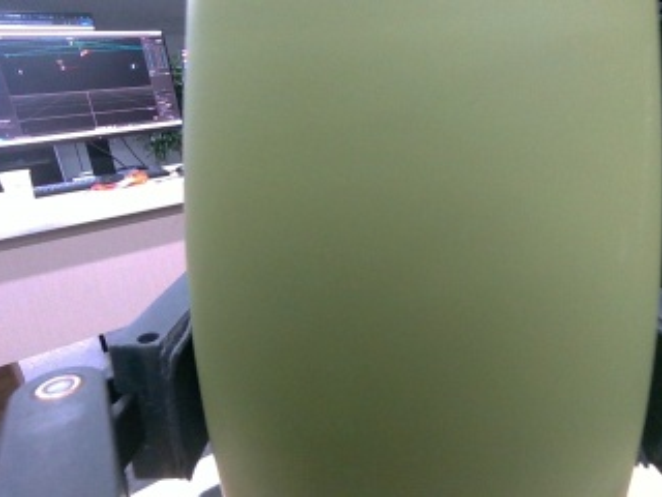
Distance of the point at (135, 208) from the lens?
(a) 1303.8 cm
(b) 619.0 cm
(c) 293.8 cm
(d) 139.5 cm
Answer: (d)
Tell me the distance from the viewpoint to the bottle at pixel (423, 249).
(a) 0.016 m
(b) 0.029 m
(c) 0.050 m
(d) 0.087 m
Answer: (c)
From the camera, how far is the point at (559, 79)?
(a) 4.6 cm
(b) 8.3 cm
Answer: (a)
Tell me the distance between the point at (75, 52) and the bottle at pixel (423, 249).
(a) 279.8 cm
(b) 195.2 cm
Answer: (b)
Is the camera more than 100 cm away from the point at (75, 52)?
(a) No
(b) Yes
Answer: (b)
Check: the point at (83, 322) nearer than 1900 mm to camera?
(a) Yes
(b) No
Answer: (a)
